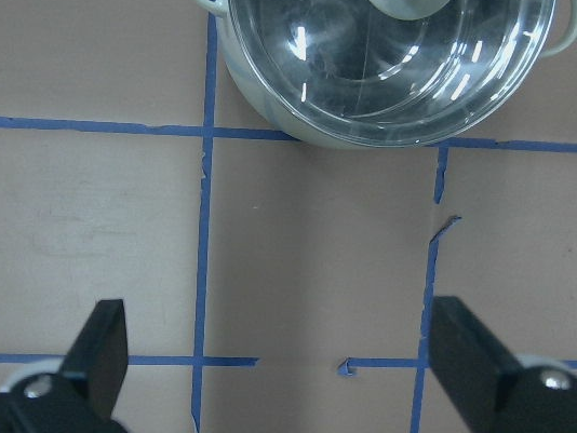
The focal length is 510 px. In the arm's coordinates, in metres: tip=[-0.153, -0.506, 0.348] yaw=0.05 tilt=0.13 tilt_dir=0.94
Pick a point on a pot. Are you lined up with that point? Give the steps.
Pot: at (372, 39)
Where the gripper would land: (230, 193)
Error right in the picture: about 0.122 m
Error up in the picture: about 0.137 m
Picture right, in the arm's axes = (cos(yaw), sin(yaw)) = (cos(0.05), sin(0.05)) = (0.999, 0.050)
Picture up, in the arm's axes = (-sin(yaw), cos(yaw)) = (-0.050, 0.999)
Move = error right * picture right + error up * picture up = 0.122 * (0.999, 0.050) + 0.137 * (-0.050, 0.999) = (0.115, 0.143) m
Target = tip + move = (-0.153, -0.506) + (0.115, 0.143) = (-0.038, -0.363) m
Length of the move = sqrt(0.115^2 + 0.143^2) = 0.184 m
Lined up (within 0.02 m)? 0.184 >= 0.02, so no
